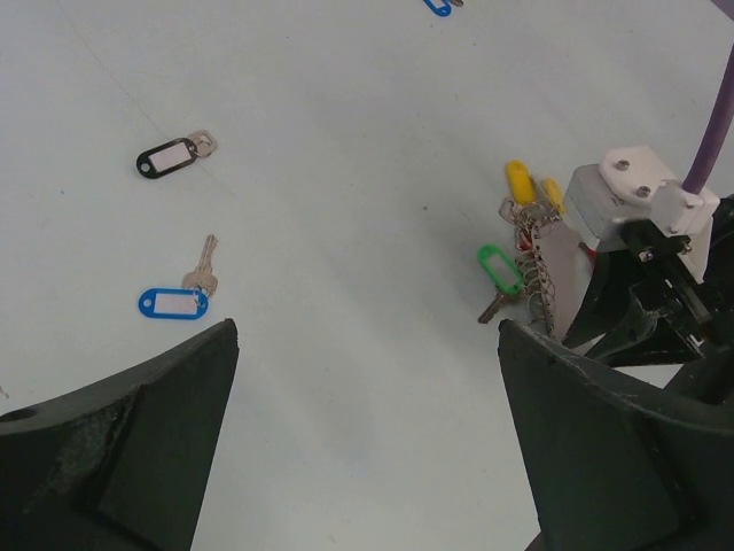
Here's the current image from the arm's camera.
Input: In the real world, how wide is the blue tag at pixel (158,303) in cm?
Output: It's about 2.1 cm across.
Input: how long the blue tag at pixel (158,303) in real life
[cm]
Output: I make the blue tag at pixel (158,303) about 4.9 cm.
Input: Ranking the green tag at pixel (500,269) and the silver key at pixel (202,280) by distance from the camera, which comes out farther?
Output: The green tag, it's more distant.
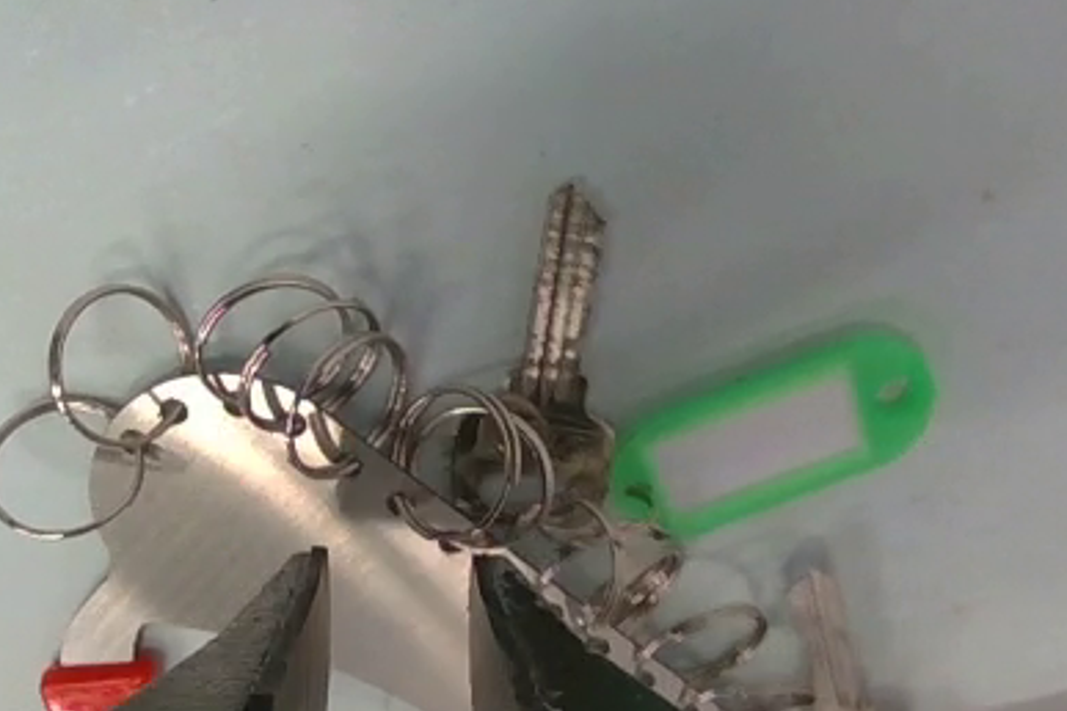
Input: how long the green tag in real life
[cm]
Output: I make the green tag about 5.0 cm.
